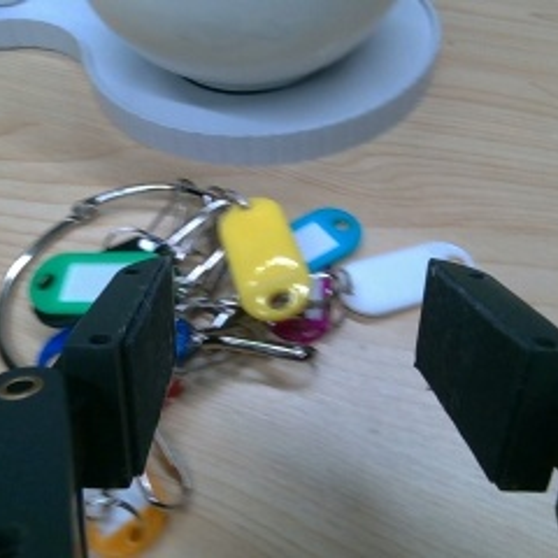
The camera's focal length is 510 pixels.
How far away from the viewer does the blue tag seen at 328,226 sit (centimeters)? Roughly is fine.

18cm.

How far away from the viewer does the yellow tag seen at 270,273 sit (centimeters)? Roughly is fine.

15cm.

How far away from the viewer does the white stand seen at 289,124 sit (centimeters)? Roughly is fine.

20cm.

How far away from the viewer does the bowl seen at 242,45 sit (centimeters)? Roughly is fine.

17cm.

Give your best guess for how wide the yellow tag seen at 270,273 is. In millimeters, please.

Probably around 20mm.

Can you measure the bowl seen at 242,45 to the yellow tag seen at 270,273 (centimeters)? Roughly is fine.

Straight line: 8cm.

